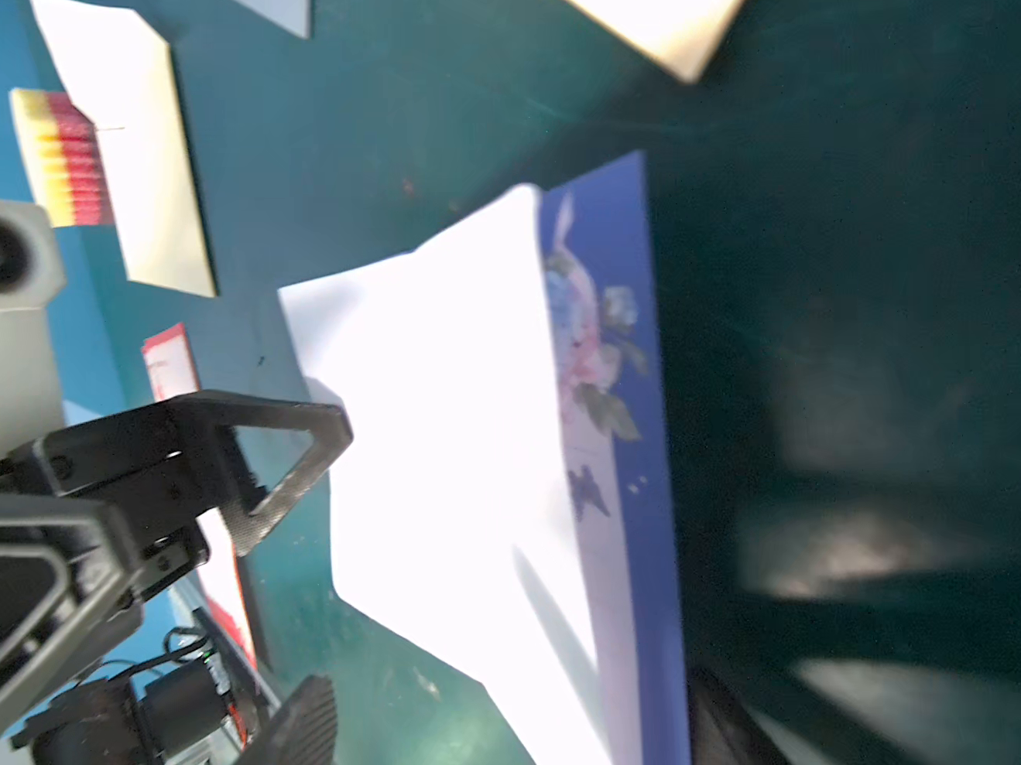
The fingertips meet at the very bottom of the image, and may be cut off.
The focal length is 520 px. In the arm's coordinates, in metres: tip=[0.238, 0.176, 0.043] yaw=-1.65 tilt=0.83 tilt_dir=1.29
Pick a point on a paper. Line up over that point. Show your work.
Paper: at (112, 56)
Going straight down, the gripper lands at: (490, 708)
Gap right in the image ~ -0.339 m
Gap up in the image ~ 0.164 m
Image right, in the arm's axes = (cos(yaw), sin(yaw)) = (cos(-1.65), sin(-1.65)) = (-0.079, -0.997)
Image up, in the arm's axes = (-sin(yaw), cos(yaw)) = (0.997, -0.079)
Move = gap right * image right + gap up * image up = -0.339 * (-0.079, -0.997) + 0.164 * (0.997, -0.079) = (0.190, 0.325) m
New position = tip + move = (0.238, 0.176) + (0.190, 0.325) = (0.428, 0.501) m
Distance to move = sqrt(0.190**2 + 0.325**2) = 0.376 m
Lined up before moving (within 0.02 m)? 0.376 >= 0.02, so no
